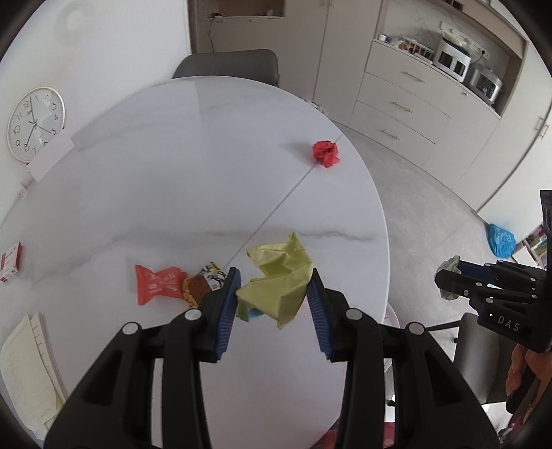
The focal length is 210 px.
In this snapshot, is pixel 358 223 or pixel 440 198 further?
pixel 440 198

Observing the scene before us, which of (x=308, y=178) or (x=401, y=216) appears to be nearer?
(x=308, y=178)

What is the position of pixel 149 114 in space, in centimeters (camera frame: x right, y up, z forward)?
(-37.3, 33.9, 50.5)

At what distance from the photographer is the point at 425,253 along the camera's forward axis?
3.759ft

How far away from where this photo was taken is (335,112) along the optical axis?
1.711 meters

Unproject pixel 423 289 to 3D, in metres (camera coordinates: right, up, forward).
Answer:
(0.923, -0.389, 1.015)

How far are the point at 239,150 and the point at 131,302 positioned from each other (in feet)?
1.117

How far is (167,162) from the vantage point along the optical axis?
0.385 m

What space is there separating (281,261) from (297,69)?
2.063 meters

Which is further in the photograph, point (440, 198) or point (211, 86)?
point (440, 198)

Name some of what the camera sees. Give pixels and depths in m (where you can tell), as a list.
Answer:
- grey chair (228, 66): 0.684 m
- blue bag (500, 238)
- red paper ball (325, 153): 0.367 m
- white round table (173, 180): 0.360 m
- crumpled yellow paper (278, 282): 0.104 m
- clock (35, 124)

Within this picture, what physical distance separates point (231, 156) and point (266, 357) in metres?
0.351

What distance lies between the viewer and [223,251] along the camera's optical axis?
293 millimetres

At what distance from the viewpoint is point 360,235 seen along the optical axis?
0.319 m

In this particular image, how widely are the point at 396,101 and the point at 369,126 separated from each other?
37.8cm

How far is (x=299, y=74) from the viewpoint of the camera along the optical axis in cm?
159.8

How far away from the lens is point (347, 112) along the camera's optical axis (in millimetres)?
1639

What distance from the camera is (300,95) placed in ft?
5.824
